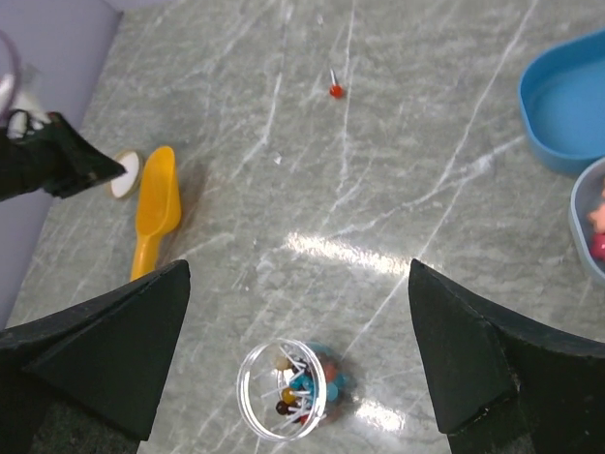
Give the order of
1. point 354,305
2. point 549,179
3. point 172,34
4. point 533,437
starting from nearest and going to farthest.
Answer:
1. point 533,437
2. point 549,179
3. point 354,305
4. point 172,34

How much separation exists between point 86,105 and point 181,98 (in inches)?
13.03

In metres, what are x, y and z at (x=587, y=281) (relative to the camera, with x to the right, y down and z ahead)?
(0.218, 0.042, 0.285)

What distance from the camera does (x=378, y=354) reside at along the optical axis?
0.35 meters

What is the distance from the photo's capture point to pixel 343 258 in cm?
39.3

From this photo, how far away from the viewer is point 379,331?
35.6 centimetres

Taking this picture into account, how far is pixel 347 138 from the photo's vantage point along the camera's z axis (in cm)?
42.6

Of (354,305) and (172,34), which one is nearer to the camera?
(354,305)

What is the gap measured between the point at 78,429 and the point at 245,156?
0.44 metres

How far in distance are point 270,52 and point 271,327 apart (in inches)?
14.45

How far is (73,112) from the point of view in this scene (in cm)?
77.9

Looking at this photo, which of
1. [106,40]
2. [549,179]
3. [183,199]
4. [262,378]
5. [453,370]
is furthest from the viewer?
[106,40]

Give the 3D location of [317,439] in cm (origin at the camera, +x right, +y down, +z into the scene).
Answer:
(1.4, 20.2, 36.0)

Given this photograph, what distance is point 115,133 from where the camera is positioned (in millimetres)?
673

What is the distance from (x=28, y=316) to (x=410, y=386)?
0.67 metres

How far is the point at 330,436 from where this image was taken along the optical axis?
13.99 inches

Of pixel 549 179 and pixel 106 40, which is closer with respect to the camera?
pixel 549 179

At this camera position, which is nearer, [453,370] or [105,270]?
[453,370]

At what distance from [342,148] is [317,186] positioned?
0.165 feet

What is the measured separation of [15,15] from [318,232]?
702 millimetres

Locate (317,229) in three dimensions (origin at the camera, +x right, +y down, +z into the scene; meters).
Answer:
(0.016, 0.003, 0.418)

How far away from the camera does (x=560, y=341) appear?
0.07m

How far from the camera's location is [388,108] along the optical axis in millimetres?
409
